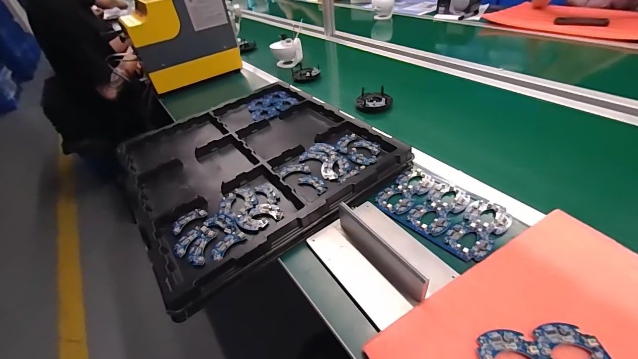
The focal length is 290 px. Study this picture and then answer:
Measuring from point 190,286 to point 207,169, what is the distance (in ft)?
1.008

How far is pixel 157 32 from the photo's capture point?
3.063 ft

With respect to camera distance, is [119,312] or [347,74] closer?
[119,312]

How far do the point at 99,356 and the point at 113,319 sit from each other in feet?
0.418

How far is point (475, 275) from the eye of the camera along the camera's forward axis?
1.312 ft

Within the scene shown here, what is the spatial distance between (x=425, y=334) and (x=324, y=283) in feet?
0.493

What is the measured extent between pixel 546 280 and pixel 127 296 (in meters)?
1.405

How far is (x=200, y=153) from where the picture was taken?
0.684m

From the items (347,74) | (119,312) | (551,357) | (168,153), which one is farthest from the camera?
(347,74)

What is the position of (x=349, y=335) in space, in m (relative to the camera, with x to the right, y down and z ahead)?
(0.039, 0.200, 0.369)

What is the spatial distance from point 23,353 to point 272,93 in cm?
130.6

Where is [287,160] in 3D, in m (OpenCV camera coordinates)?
(-0.068, -0.041, 0.632)

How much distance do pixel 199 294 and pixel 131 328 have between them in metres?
0.979

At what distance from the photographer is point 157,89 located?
3.299 ft

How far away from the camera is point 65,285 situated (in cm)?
122.3

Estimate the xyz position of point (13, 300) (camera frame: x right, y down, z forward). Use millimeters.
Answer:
(-1312, 520, 1238)

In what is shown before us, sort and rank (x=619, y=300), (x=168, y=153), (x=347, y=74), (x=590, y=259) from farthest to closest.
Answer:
(x=347, y=74) > (x=168, y=153) > (x=590, y=259) > (x=619, y=300)

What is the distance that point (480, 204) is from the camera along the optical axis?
0.503m

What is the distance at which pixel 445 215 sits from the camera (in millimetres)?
494

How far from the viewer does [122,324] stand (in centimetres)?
113.2

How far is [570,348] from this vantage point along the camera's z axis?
12.65 inches

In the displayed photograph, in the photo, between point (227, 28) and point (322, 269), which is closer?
point (322, 269)
